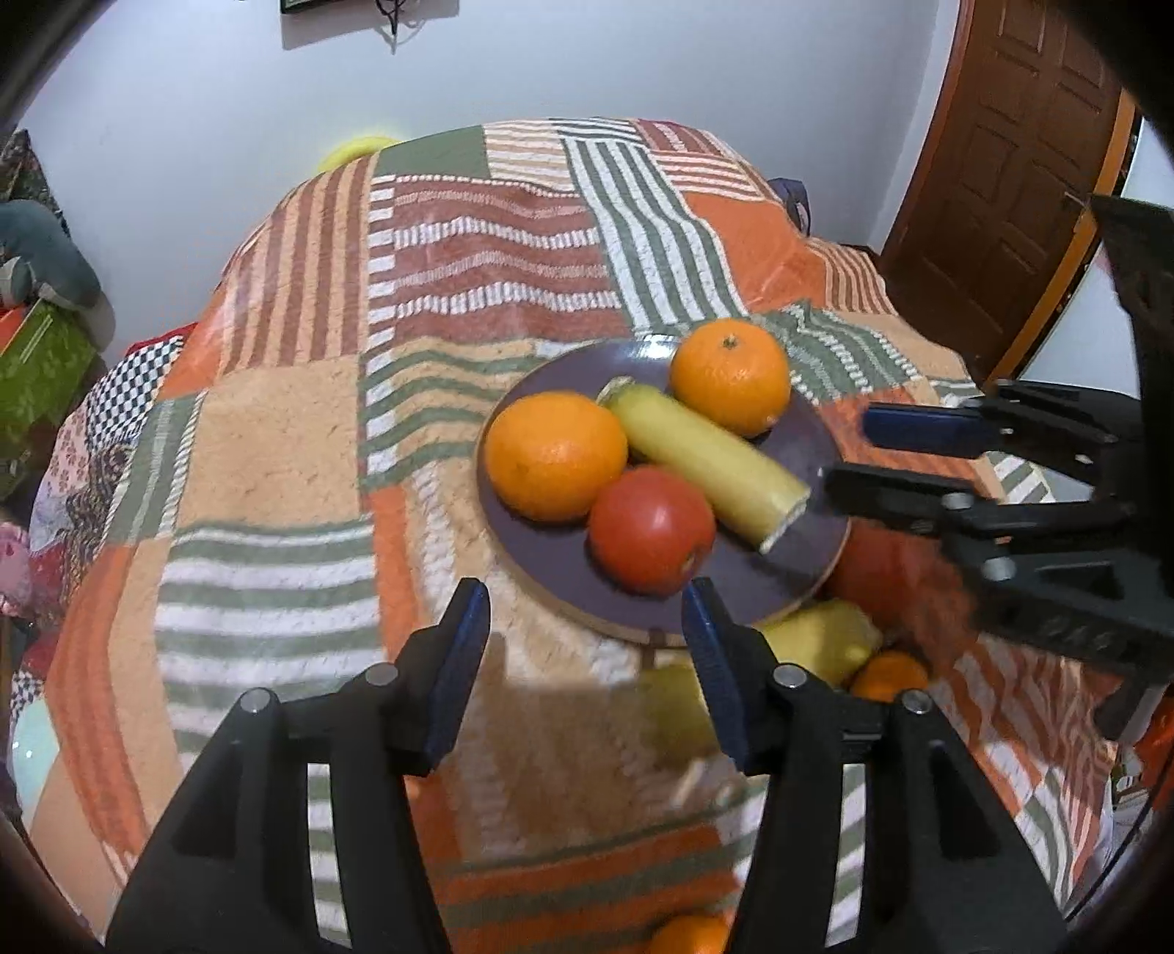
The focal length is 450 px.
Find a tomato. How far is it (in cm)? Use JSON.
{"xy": [650, 525], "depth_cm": 16.1}
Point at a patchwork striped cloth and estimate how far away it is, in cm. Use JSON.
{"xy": [271, 525], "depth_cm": 19.4}
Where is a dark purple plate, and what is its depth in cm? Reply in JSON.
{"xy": [760, 588], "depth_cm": 18.5}
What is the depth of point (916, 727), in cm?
5.4
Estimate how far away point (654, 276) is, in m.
0.34
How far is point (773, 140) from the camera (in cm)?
113.6
